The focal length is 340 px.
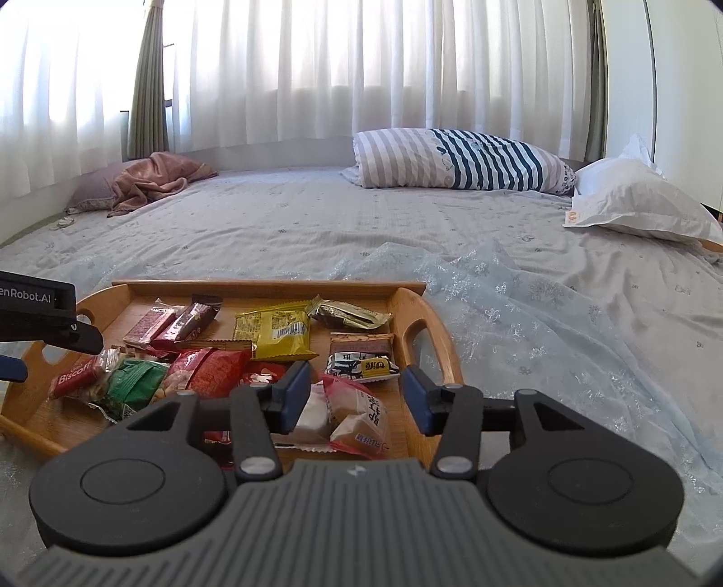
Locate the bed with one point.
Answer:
(407,226)

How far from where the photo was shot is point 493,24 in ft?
3.910

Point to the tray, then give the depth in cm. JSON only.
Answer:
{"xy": [271, 286], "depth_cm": 34.8}

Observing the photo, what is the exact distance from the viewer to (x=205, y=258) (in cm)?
48.2

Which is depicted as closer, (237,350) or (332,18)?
(237,350)

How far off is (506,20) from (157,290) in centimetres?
184.6

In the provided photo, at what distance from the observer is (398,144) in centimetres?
111.1

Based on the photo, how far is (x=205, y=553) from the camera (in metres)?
0.033

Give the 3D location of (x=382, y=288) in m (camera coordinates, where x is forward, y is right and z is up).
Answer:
(0.350, 0.024, 0.000)

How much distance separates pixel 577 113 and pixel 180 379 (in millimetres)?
1969

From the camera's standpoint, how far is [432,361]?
9.64 inches

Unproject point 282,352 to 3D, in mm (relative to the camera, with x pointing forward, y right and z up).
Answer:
(242, -56, -47)

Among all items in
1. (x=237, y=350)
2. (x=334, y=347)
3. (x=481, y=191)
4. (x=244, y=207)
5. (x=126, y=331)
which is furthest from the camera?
(x=481, y=191)

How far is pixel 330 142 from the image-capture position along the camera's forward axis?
4.965ft

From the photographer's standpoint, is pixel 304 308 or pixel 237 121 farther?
pixel 237 121

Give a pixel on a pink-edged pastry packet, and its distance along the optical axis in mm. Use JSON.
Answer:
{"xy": [362, 418], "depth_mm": 173}

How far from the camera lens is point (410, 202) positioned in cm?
87.6

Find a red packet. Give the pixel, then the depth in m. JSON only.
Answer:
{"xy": [213, 368], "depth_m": 0.199}

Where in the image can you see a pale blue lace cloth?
(565,316)

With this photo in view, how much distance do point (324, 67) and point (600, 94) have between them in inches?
56.19

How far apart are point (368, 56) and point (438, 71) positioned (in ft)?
1.099

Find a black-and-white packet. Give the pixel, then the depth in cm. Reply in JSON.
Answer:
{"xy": [362, 368], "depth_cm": 23.4}

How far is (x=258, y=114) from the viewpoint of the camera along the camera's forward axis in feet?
4.728
